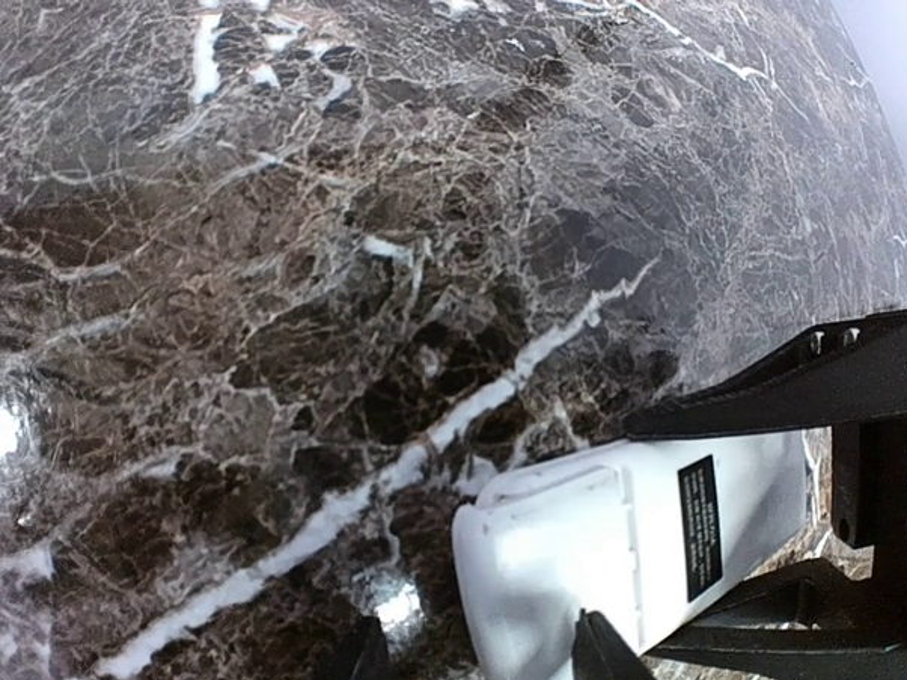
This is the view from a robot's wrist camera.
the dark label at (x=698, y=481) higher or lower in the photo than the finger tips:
higher
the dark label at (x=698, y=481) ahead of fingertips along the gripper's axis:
3.7cm
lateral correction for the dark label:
right
